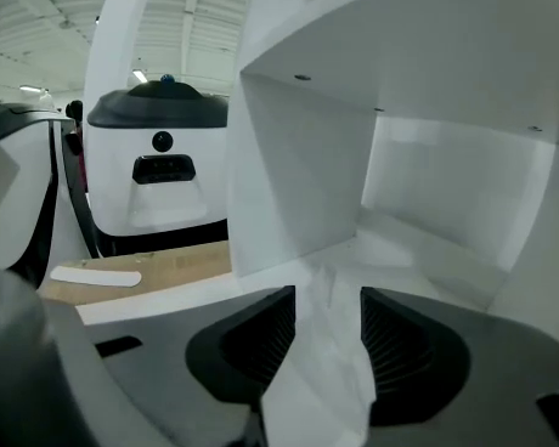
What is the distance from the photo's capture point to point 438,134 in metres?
0.187

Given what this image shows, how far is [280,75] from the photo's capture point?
0.453 feet

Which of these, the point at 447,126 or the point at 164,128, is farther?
the point at 164,128

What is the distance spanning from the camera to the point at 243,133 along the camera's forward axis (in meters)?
0.168

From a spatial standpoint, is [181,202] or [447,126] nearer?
[447,126]

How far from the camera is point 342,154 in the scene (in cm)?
23.7

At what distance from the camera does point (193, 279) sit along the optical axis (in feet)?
1.207

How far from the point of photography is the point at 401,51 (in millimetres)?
64

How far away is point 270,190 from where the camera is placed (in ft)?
0.682

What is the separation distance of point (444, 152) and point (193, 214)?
24.86 inches

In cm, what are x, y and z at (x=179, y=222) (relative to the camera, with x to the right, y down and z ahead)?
(-30.4, 0.2, 54.9)

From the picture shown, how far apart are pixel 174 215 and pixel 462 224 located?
0.671 meters

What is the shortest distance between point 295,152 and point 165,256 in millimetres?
402

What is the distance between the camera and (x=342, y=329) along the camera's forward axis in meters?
0.170

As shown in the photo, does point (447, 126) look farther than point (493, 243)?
Yes

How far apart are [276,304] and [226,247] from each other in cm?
40.9

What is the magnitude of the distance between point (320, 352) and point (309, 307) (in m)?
0.054

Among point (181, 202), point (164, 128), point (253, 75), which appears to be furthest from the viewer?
point (181, 202)

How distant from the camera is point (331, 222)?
28.2 centimetres

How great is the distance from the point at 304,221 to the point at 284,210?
39 millimetres

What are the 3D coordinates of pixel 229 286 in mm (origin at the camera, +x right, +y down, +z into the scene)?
(-67, 82, 243)

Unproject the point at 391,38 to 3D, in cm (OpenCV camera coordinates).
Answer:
(5.5, -10.2, 5.8)

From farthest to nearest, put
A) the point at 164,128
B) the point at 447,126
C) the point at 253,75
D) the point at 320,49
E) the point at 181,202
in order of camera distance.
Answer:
1. the point at 181,202
2. the point at 164,128
3. the point at 447,126
4. the point at 253,75
5. the point at 320,49
